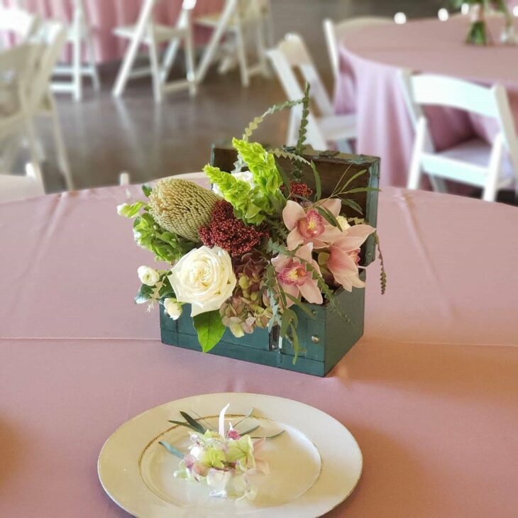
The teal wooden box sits 6 feet from the camera.
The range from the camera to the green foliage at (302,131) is 6 feet.
